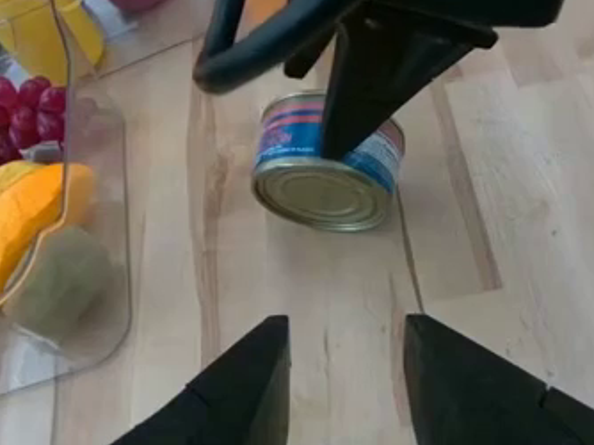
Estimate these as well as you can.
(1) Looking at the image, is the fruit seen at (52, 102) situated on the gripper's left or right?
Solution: Left.
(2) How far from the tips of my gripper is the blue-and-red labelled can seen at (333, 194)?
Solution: 0.21 metres.
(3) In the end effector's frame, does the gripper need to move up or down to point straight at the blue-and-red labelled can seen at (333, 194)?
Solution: Down.
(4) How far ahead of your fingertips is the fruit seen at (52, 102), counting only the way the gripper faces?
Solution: 0.34 metres.
